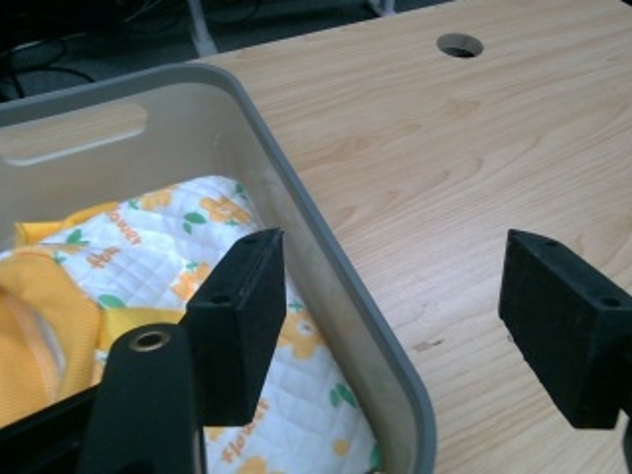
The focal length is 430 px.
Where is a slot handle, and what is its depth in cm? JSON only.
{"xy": [68, 133], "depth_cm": 25.3}
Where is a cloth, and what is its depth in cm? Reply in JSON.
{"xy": [160, 237], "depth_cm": 24.3}
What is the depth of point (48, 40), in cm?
161.5
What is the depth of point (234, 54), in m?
0.422
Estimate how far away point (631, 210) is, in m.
0.323
